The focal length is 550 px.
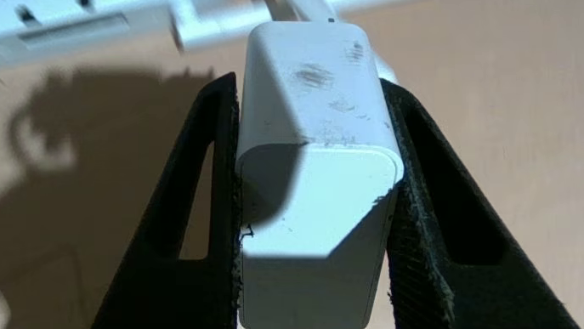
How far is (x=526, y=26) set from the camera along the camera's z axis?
0.339m

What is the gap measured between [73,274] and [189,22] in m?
0.143

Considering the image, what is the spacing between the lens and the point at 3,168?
291mm

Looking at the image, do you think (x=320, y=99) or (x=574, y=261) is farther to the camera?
(x=574, y=261)

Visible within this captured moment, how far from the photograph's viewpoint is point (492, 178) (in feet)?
1.037

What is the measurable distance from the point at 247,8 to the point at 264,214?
224mm

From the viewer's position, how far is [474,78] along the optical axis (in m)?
0.326

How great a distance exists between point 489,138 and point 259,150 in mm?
255

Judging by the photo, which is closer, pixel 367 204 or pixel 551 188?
pixel 367 204

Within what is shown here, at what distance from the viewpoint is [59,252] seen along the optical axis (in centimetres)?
28.0

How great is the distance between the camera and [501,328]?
0.246 feet

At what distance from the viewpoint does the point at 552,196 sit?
0.318 meters

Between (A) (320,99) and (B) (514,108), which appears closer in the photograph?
(A) (320,99)

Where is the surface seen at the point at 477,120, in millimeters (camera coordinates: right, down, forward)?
(105, -26, 321)

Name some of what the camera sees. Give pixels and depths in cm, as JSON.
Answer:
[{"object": "adapter", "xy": [313, 180], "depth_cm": 9.8}]

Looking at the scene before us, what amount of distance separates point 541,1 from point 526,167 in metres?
0.109

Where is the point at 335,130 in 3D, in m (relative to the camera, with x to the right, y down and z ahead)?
(0.007, -0.006, 0.096)

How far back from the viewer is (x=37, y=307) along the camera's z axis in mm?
271
